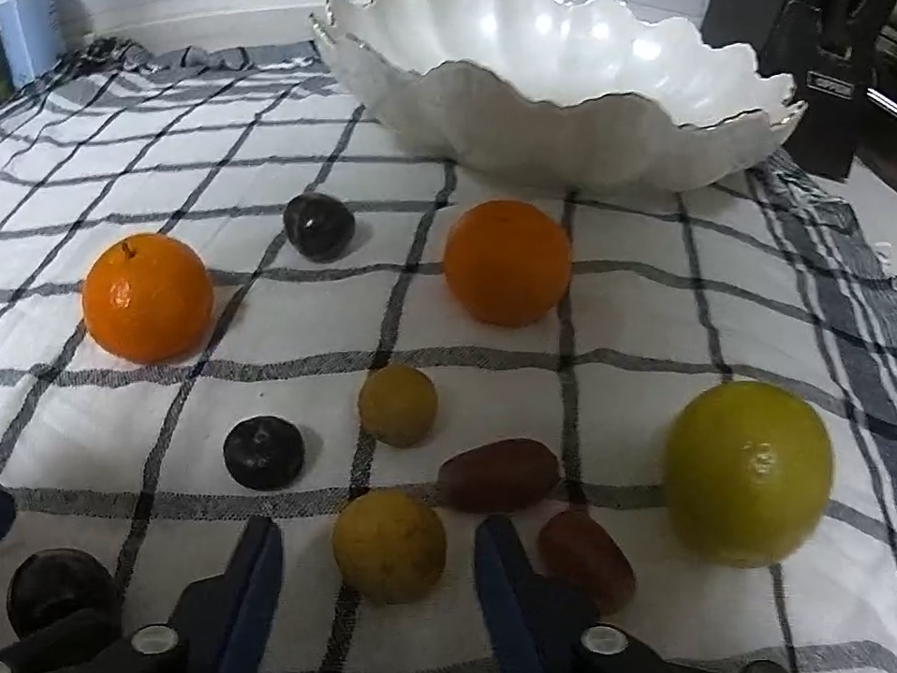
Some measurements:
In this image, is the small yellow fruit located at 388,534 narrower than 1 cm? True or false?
False
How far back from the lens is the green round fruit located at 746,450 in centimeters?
About 11.2 cm.
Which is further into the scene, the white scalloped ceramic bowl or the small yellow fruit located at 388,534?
The white scalloped ceramic bowl is deeper.
